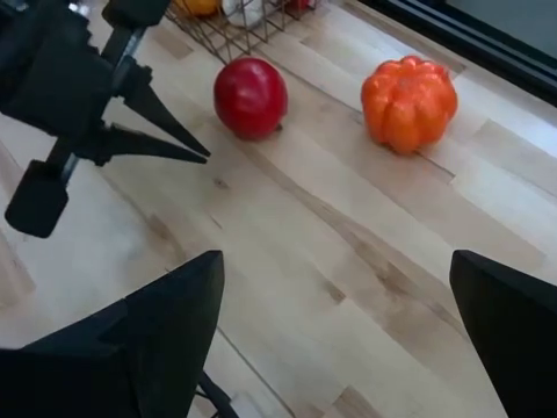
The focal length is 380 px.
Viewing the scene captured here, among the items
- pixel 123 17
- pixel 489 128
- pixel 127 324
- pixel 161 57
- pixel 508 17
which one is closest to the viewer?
pixel 127 324

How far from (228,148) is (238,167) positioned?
1.03 inches

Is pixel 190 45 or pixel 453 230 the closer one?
pixel 453 230

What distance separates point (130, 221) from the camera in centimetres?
35.1

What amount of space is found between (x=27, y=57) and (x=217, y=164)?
0.190m

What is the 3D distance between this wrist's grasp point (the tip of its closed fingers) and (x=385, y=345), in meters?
0.190

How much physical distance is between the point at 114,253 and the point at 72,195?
82mm

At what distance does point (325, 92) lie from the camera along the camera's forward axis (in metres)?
0.387

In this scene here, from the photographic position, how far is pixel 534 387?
7.1cm

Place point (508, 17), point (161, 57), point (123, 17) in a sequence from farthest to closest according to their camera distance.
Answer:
point (508, 17) > point (161, 57) > point (123, 17)

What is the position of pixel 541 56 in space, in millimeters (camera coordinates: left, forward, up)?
(-1051, 1409, 611)

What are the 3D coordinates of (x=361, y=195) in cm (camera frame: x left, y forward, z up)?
(-7.3, 32.7, 1.2)

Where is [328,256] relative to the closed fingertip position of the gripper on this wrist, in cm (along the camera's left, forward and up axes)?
(-2.2, 19.9, -2.1)

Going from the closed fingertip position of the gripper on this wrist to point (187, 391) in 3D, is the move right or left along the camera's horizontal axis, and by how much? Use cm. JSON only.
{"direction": "left", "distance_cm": 4.0}

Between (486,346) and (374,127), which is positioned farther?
(374,127)

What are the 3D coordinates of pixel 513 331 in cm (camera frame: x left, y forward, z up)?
(-5.0, 7.7, -2.6)

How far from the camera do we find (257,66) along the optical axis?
1.107ft

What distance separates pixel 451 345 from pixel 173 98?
355 mm

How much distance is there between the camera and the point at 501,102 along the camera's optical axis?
1.140 feet

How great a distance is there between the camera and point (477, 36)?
1.200ft

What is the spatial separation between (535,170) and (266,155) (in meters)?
0.242

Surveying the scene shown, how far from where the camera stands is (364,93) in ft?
1.068

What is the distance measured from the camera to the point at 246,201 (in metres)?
0.342

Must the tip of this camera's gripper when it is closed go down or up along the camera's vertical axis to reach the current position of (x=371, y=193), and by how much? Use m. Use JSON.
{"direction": "up", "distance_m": 0.031}

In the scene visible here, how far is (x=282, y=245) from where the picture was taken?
0.317 metres

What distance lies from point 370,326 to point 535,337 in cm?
21.7

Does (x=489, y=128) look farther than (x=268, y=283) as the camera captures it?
Yes
